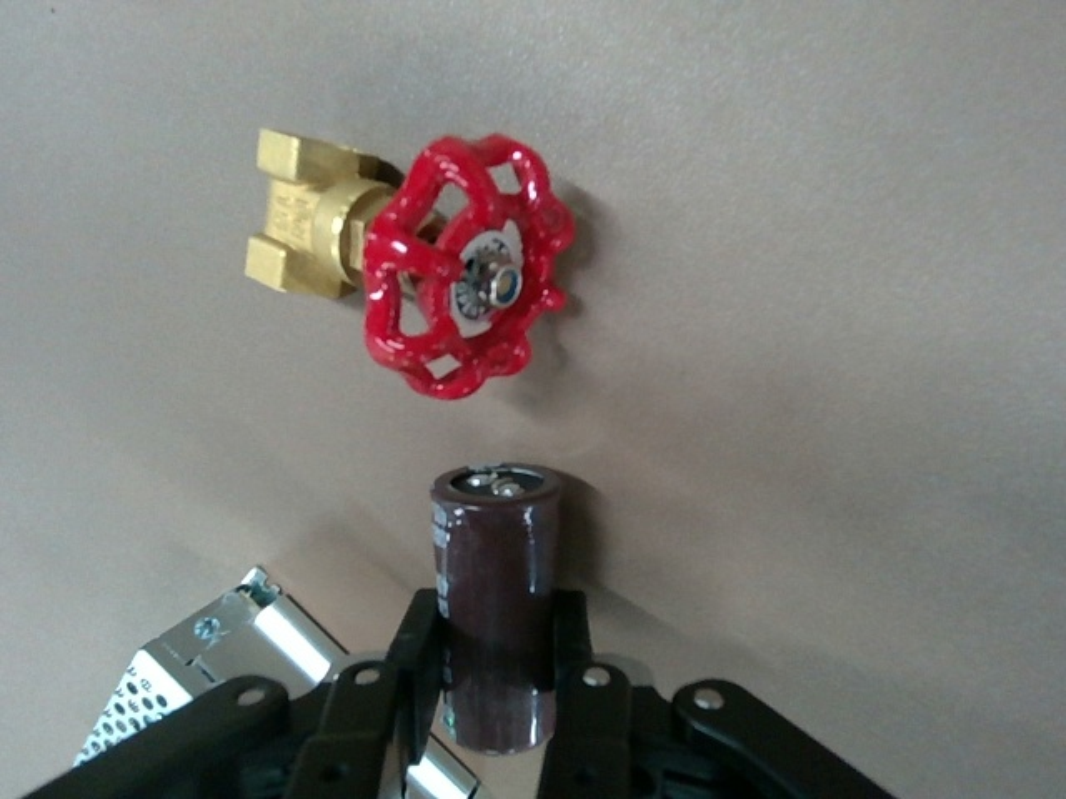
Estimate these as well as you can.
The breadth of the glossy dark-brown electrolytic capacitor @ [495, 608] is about 2.6cm.
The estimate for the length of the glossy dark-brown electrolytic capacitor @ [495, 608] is 6.6cm.
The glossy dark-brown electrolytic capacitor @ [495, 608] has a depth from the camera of 14.1cm.
